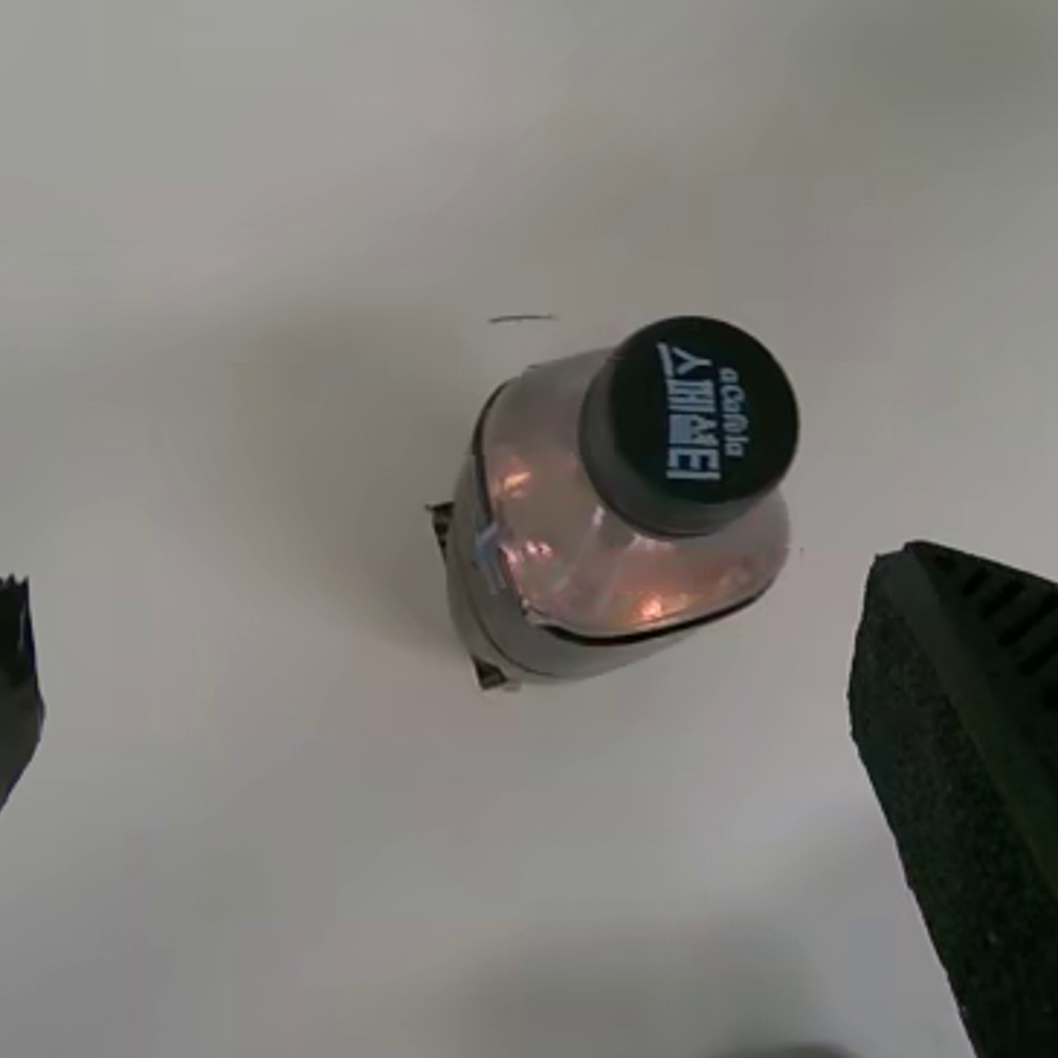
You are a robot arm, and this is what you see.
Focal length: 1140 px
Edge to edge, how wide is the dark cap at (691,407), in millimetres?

41

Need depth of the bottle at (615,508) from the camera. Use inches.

8.5

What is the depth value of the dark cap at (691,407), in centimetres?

20.6

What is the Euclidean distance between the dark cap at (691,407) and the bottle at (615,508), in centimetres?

2.5

